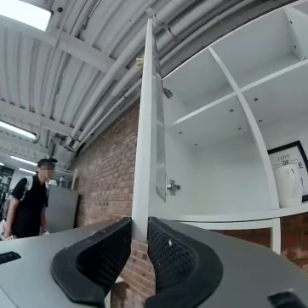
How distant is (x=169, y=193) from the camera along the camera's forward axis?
405 millimetres

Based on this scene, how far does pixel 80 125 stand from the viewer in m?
1.841

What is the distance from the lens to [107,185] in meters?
1.340

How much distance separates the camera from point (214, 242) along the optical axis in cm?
6.9

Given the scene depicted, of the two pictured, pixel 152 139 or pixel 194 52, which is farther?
pixel 194 52

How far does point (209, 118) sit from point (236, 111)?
0.090 meters

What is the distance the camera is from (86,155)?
2.386 metres

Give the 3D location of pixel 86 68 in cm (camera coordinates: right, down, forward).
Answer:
(-87.6, -116.1, 139.0)

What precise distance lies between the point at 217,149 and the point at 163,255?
551 mm

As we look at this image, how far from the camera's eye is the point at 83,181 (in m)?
2.012

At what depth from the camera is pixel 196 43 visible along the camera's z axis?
94.2 cm

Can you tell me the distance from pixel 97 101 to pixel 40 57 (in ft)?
3.559

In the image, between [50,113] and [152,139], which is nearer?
[152,139]

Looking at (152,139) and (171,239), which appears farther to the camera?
(152,139)

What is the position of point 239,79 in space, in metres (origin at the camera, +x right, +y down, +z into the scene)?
(0.445, -0.376, 0.553)

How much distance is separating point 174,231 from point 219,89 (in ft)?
2.481

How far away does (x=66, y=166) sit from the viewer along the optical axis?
3665 mm
